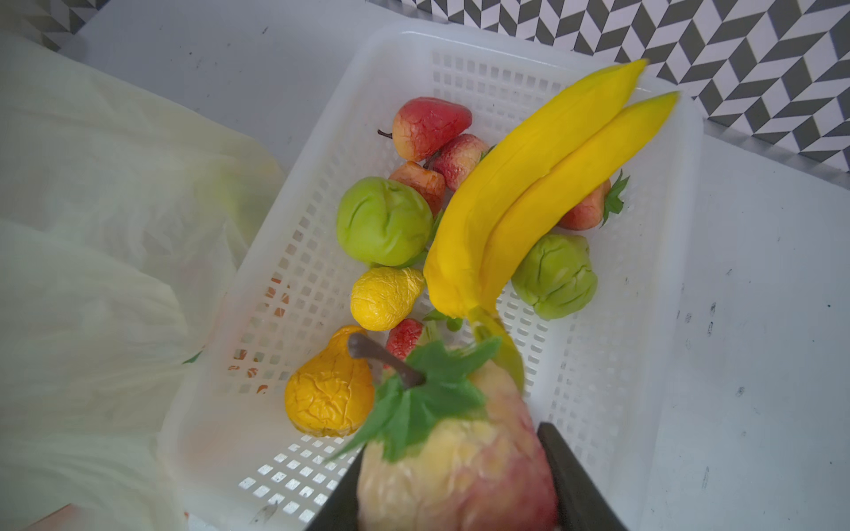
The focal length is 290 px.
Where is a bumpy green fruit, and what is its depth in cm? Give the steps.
Location: (385, 218)
Endpoints: (374, 262), (394, 181)
Apparent span = √((394 − 374)² + (262 − 181)²) = 83 px
Actual span ≈ 6.0 cm
Distance from the camera = focal length × actual span / apparent span = 290 × 6.0 / 83 = 21.0 cm
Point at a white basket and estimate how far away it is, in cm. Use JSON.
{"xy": [240, 461], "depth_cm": 18.9}
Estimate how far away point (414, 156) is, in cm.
27.0
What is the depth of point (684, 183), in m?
0.201
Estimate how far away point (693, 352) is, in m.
0.272
